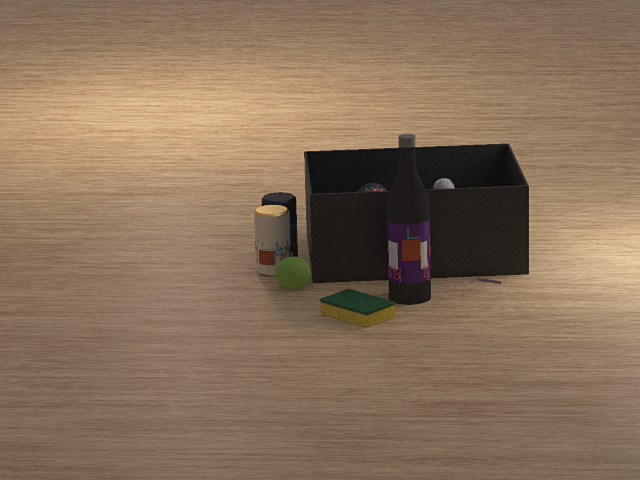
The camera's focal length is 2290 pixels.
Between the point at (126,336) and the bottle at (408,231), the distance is 0.53 meters.
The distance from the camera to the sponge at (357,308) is 3.99 meters.
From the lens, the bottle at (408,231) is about 4.05 meters away.
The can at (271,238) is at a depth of 4.23 meters.
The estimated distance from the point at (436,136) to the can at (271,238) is 1.04 meters.
